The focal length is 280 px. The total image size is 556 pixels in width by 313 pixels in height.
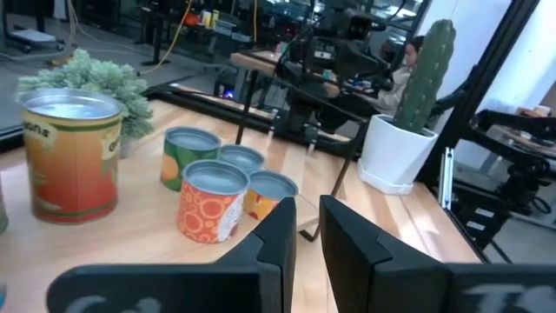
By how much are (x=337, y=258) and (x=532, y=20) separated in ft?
2.579

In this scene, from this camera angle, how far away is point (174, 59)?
417.8 cm

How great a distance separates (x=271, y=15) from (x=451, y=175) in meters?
3.823

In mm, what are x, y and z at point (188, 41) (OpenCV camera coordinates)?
(-1349, -1718, 4074)

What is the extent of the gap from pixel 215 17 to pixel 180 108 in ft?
11.908

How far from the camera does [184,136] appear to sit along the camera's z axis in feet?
1.105

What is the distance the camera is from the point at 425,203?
0.604m

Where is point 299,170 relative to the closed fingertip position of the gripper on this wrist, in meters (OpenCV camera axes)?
(0.027, 0.004, 0.454)

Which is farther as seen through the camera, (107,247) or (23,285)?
(107,247)

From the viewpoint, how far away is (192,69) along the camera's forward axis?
3.940 m

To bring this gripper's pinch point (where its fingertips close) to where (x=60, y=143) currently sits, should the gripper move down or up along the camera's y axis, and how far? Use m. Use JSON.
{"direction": "up", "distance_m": 0.031}

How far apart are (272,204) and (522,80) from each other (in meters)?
4.245

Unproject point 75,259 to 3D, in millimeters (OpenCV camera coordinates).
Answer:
(-155, 75, 210)

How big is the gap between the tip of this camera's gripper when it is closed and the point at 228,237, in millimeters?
188

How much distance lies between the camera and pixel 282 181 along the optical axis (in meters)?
0.350

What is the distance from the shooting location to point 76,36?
3.866 metres

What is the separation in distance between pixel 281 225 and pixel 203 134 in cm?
29.6

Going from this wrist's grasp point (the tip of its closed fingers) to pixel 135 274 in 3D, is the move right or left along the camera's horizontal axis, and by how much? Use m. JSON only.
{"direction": "left", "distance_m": 0.028}

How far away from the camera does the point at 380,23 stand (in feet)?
1.727

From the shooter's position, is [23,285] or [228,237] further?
[228,237]

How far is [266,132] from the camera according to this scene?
0.710m

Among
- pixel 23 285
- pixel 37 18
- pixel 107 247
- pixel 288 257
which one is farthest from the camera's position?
pixel 37 18

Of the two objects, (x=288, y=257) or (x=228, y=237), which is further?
(x=228, y=237)

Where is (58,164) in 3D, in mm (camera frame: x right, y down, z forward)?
(-172, 4, 216)

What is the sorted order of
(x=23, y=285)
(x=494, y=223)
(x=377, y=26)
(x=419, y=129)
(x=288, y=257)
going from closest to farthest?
(x=288, y=257) → (x=23, y=285) → (x=377, y=26) → (x=419, y=129) → (x=494, y=223)

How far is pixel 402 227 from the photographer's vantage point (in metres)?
0.486

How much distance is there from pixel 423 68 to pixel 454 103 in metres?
0.164
